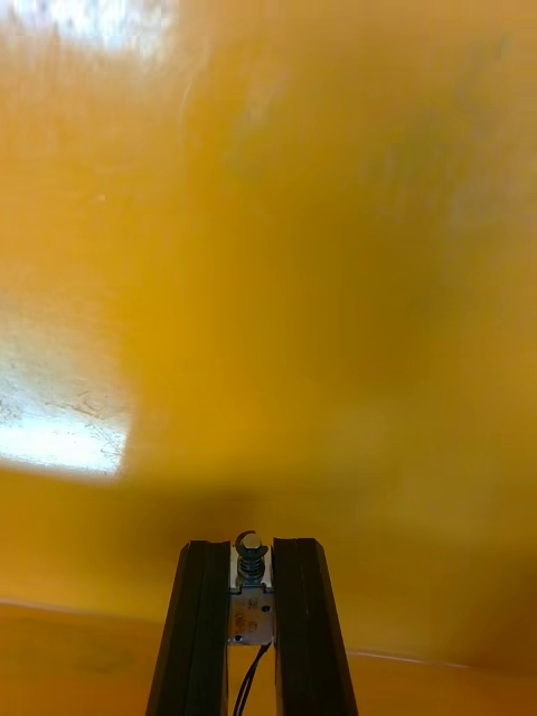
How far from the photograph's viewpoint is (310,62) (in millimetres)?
69

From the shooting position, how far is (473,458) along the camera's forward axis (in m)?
0.10

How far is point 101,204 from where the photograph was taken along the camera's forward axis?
7.7 centimetres

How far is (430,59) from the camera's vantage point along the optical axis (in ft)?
0.23

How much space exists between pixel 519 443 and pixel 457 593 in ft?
0.18

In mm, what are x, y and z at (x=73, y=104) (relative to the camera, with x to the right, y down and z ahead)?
(-30, -39, 70)

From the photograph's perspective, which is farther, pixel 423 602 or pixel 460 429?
pixel 423 602

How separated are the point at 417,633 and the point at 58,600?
0.360 ft

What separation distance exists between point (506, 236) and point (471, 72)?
0.095 feet

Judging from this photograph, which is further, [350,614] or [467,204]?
[350,614]

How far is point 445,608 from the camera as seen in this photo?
0.13m

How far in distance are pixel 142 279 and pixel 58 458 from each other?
50 millimetres

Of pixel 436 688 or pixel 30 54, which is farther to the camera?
pixel 436 688

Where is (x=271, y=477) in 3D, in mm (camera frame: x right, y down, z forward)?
(3, 31, 106)

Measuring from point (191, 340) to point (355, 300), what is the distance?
0.03m

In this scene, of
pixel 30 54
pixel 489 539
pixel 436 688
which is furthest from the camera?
pixel 436 688

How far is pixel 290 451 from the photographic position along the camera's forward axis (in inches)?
4.05

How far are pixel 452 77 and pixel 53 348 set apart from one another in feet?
0.29

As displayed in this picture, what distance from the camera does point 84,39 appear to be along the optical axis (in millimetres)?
67

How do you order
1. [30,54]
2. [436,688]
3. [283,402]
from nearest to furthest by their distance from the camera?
[30,54] → [283,402] → [436,688]

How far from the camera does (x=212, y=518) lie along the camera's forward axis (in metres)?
0.11

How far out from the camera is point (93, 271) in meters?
0.08

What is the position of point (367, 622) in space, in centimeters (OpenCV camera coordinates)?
(3.4, 8.5, 13.4)
